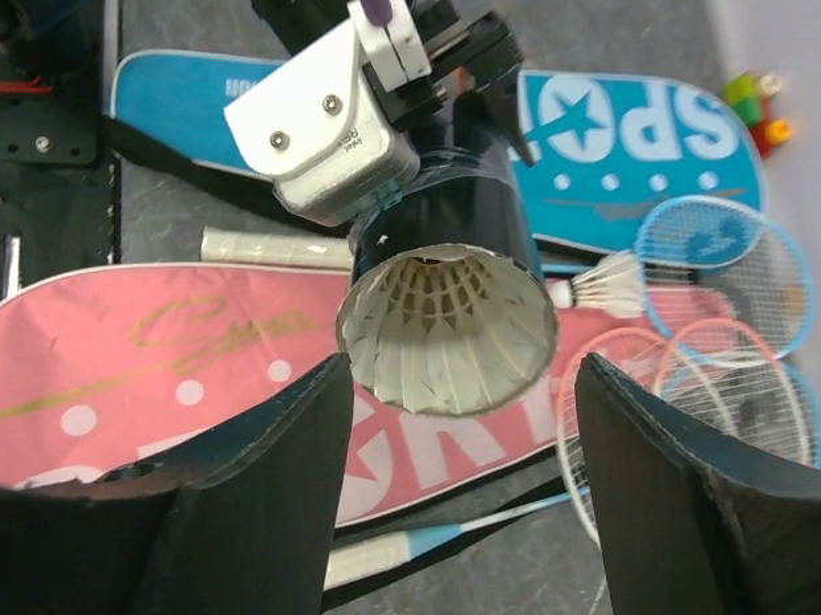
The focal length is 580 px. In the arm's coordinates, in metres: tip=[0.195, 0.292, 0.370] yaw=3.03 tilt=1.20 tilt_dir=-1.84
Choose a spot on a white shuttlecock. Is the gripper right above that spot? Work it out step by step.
White shuttlecock: pixel (447, 324)
Spot straight below the gripper: (412, 386)
Offset right in the image ≈ 0.010 m
Offset up in the image ≈ 0.020 m
Image right, in the arm's axes = (cos(yaw), sin(yaw)) = (cos(3.03), sin(3.03)) = (-0.994, 0.111)
Image up, in the arm's axes = (-sin(yaw), cos(yaw)) = (-0.111, -0.994)
Move = offset right × image right + offset up × image up = 0.010 × (-0.994, 0.111) + 0.020 × (-0.111, -0.994) = (-0.012, -0.019) m
Target = tip + move = (0.195, 0.292) + (-0.012, -0.019) = (0.183, 0.273) m
Length of the move = √((-0.012)² + (-0.019)²) = 0.022 m
Lined up (within 0.02 m)? 0.022 ≥ 0.02, so no
